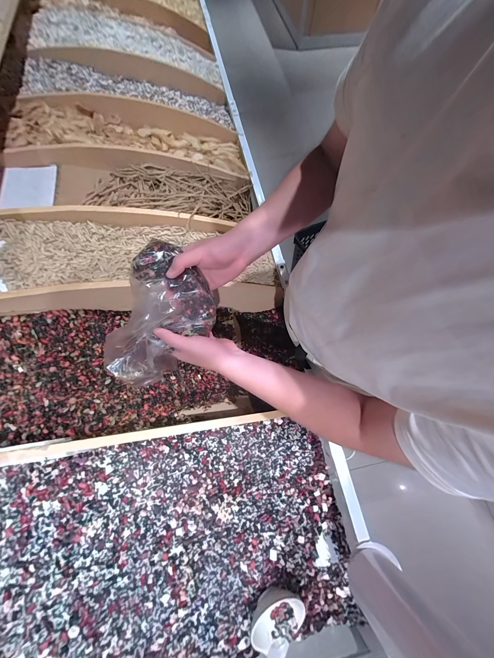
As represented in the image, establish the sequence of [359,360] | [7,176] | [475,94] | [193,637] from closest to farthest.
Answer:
[475,94], [359,360], [193,637], [7,176]

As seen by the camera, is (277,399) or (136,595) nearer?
(277,399)

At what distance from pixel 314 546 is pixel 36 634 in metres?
0.534

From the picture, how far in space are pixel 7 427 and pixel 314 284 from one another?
61.1cm

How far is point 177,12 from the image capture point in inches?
46.83

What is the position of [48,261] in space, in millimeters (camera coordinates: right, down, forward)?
(-422, -143, 523)

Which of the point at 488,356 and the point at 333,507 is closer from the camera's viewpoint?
the point at 488,356

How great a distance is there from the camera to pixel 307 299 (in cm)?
38.7

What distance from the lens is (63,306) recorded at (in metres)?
0.523

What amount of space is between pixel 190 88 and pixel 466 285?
1.288 metres

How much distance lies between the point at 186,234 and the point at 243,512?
0.657 meters

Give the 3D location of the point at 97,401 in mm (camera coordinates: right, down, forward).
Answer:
(-304, 147, 501)

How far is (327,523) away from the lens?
546 mm

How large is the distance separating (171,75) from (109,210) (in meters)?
0.802

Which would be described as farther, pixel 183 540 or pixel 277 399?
pixel 183 540

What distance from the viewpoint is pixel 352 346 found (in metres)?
0.302

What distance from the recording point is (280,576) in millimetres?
497

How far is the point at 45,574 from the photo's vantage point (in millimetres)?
430

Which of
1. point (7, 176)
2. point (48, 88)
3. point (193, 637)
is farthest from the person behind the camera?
point (48, 88)

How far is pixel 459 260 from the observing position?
18.8cm

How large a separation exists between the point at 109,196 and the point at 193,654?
1018 millimetres

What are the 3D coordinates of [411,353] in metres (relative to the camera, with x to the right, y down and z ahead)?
(0.152, 0.022, 0.227)

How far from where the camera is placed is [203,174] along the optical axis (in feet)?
2.537
